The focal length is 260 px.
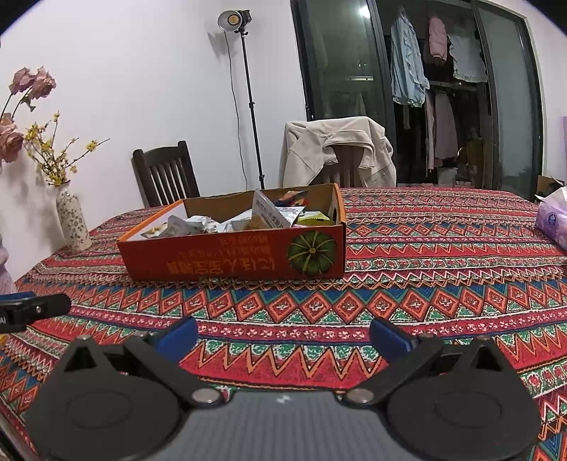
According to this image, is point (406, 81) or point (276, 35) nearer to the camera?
point (276, 35)

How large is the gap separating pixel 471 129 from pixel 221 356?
13.582 ft

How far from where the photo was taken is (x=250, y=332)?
0.822ft

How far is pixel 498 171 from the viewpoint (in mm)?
1719

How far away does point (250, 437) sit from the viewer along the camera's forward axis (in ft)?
0.140

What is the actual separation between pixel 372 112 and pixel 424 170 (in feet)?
5.026

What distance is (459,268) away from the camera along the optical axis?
296 mm

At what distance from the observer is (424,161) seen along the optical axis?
111.83 inches

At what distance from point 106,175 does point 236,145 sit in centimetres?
119.6

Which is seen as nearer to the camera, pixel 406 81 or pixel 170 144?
pixel 170 144

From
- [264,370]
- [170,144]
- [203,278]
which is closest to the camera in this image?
[264,370]

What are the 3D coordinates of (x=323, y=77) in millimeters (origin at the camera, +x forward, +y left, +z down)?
(1724, -311, -1419)

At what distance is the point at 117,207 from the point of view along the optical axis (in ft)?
2.734

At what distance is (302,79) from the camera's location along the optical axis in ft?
5.536

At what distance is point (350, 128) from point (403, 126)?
2.120m

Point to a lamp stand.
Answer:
(250, 103)

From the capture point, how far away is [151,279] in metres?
0.361

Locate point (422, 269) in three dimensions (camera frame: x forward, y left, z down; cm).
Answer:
(30.9, -17.9, 1.7)
